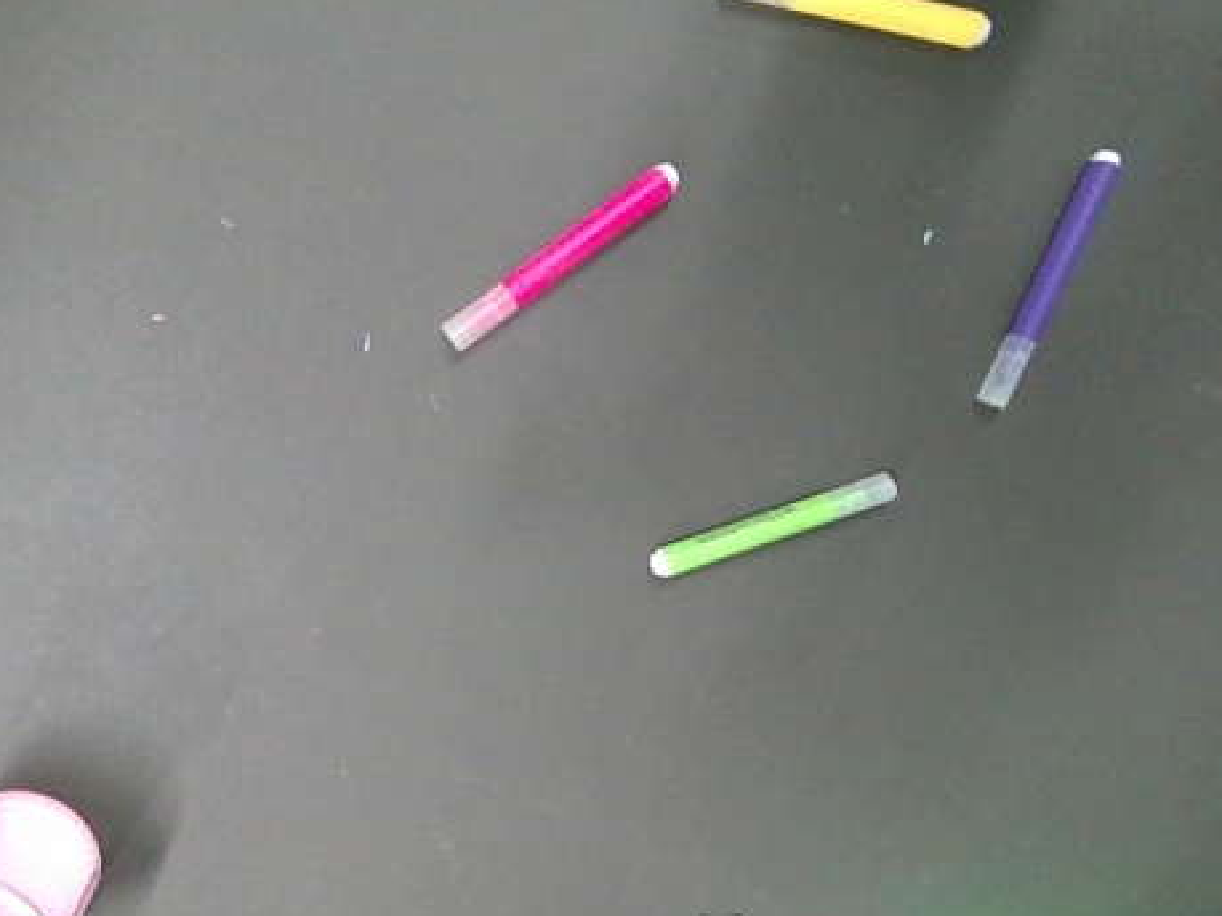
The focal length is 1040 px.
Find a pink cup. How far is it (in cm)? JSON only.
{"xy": [14, 864], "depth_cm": 48.3}
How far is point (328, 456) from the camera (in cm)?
50.8
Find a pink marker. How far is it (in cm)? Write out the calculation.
Pixel: (648, 193)
Endpoints: (450, 341), (675, 172)
Size in pixels = √((675 - 450)² + (341 - 172)²) = 281 px
Real size ≈ 13.3 cm
Depth = focal length × real size / size in pixels = 1040 × 13.3 / 281 = 49.2 cm
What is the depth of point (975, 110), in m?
0.503
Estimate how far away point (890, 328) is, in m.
0.523
